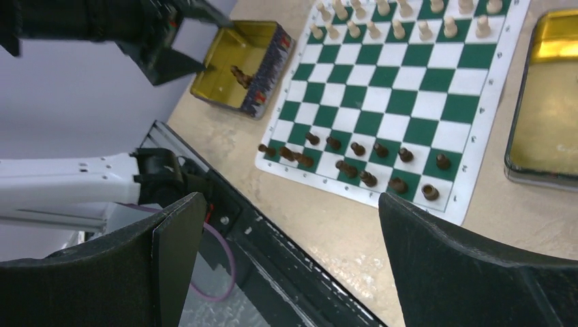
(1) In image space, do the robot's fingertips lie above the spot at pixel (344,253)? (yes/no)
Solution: Yes.
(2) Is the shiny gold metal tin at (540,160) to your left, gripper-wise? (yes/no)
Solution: No.
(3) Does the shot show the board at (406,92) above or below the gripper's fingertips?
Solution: Above.
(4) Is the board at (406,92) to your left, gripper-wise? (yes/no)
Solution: No.
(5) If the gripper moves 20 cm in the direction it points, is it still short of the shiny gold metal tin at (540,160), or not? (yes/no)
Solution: No.
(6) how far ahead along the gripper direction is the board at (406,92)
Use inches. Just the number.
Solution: 10.1
